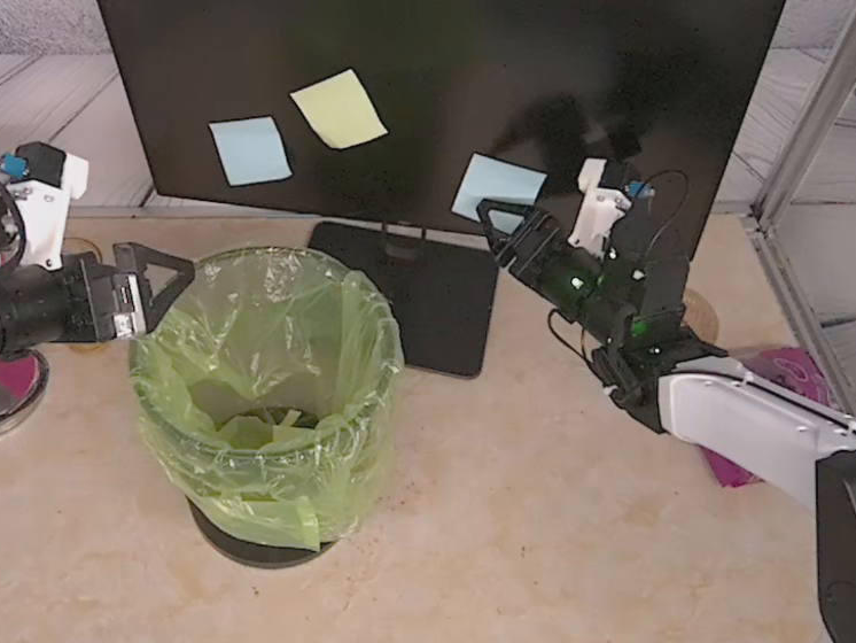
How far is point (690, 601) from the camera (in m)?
0.876
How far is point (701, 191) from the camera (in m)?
0.830
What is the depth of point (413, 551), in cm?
91.4
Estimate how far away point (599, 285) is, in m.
0.739
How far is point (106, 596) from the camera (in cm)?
88.5
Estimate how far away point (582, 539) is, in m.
0.922
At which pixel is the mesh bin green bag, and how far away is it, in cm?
(265, 376), 89.2 cm
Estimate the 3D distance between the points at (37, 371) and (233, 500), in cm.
42.7
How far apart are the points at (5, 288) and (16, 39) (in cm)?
57.7
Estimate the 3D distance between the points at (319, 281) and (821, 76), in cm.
73.8
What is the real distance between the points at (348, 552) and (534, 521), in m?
0.205
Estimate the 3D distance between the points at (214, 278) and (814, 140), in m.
0.835
